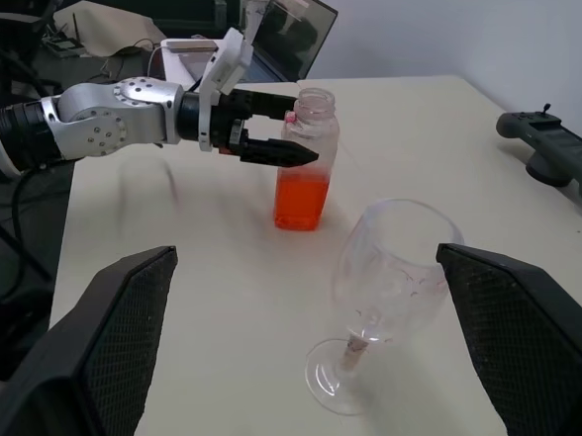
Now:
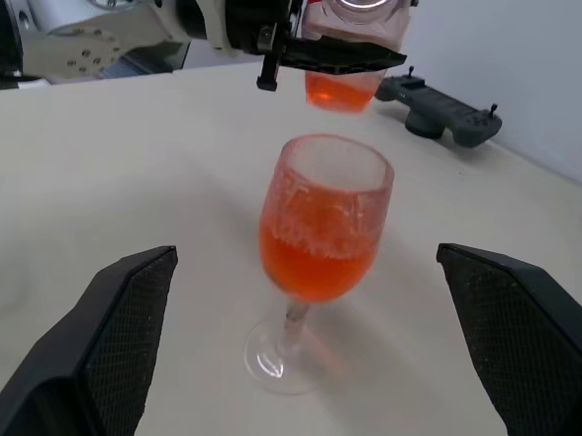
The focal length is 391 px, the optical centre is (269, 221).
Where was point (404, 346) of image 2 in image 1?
[459, 400]
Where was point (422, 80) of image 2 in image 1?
[558, 120]
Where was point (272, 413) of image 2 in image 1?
[318, 425]
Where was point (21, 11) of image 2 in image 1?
moved
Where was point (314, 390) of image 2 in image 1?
[360, 415]
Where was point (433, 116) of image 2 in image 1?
[559, 163]
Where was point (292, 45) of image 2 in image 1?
moved
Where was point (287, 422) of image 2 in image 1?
out of view
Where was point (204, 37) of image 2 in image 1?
moved
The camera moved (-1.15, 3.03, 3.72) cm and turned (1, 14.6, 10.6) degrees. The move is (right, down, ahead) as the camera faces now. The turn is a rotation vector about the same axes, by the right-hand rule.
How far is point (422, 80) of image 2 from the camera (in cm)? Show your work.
Match in image 1: (558, 120)
Lens distortion: small
Without the rotation = (558, 120) rotated by (-1, -14.6, -10.6) degrees = (407, 104)
Shift in y = 104 - 80 = 24 px
Pixels from centre = 104 - 221 = -117 px
Depth = (focal length · move down - pixels from centre · move ahead) / shift = (391 · 3.03 - (-117) · 3.72) / 24 = (1184.73 - (-435.24)) / 24 = 1619.97 / 24 = 67.5 cm
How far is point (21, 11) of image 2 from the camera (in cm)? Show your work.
Match in image 1: it moved, so can't triangulate
Depth by eye ≈ 22.7 cm
